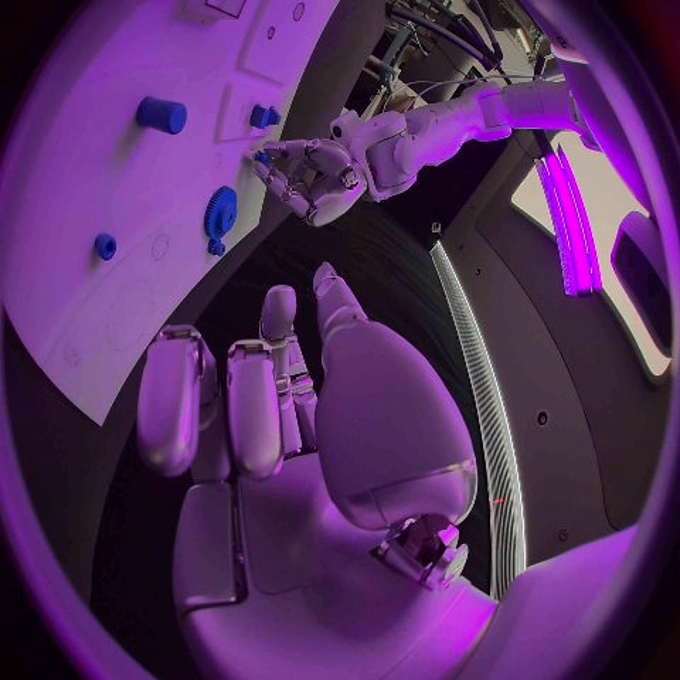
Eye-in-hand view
Quick one: the point at column 446, row 214 or the point at column 476, row 308, which is farther out from the camera?
point at column 446, row 214
Seen from the camera, which is farther off, the point at column 207, row 285 or the point at column 408, row 241?
point at column 408, row 241
camera to the point at column 452, row 322 longer than camera to the point at column 359, row 279?
Yep
What's the depth to the point at column 169, row 284? Report lengths in cm. A rough figure will do. Number only.
17
Could you tell me how far apart the point at column 207, row 285 and the point at column 446, row 214 really are? Report lengths in cm. A rough figure will do. Number only.
335
how far the point at column 408, row 241 from the point at column 169, row 284
Report lengths in cm. A rough figure will do. Number only.
278
Please estimate how far the point at column 452, row 322 lies from the point at column 359, row 279. Report lengths in cm. A rough figure will do. Number only.
143
